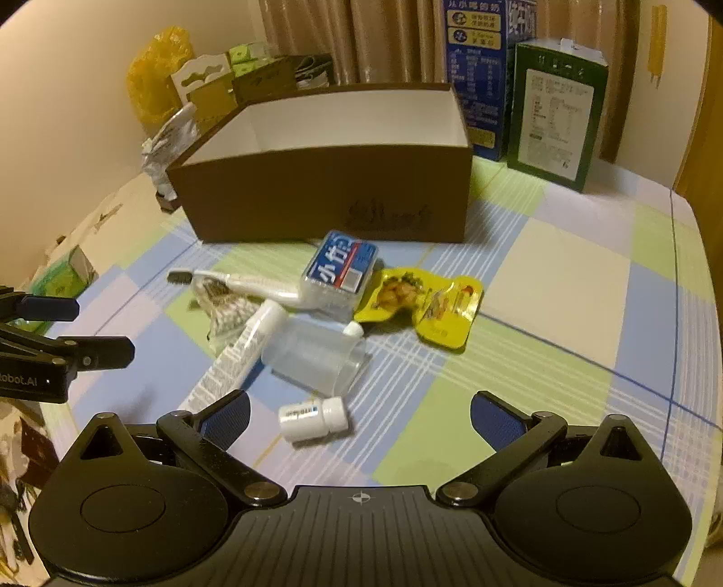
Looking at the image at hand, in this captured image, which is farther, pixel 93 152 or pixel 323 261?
pixel 93 152

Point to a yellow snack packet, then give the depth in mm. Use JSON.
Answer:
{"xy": [425, 303], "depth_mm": 286}

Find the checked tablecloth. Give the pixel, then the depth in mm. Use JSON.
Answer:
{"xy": [565, 294], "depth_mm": 290}

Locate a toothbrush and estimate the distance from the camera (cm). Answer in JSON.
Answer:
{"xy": [240, 285], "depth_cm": 30.8}

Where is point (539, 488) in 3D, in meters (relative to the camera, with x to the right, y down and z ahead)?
(0.035, 0.035, 0.053)

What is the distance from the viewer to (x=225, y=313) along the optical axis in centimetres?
29.8

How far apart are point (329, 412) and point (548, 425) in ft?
0.543

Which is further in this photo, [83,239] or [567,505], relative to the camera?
[83,239]

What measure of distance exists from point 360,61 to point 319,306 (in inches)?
60.35

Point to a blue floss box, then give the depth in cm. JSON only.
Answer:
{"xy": [341, 271], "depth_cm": 29.3}

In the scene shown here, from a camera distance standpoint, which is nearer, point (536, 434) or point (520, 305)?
point (536, 434)

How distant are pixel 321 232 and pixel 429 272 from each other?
0.130 meters

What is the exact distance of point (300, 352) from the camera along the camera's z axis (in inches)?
10.20

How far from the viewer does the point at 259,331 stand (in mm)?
277

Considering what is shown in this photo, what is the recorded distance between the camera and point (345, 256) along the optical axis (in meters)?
0.306

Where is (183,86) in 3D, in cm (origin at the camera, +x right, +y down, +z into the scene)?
(-75.2, -95.6, 104.9)

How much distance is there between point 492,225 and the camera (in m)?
0.362

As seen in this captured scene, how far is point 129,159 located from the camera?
4.113ft

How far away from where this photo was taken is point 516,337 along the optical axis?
271 mm

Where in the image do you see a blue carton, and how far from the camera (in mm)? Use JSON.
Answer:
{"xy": [484, 68], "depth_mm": 348}

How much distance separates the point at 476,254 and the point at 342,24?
4.884ft

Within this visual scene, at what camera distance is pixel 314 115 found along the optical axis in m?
0.470

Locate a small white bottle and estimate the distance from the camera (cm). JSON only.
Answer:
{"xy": [314, 418], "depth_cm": 22.1}
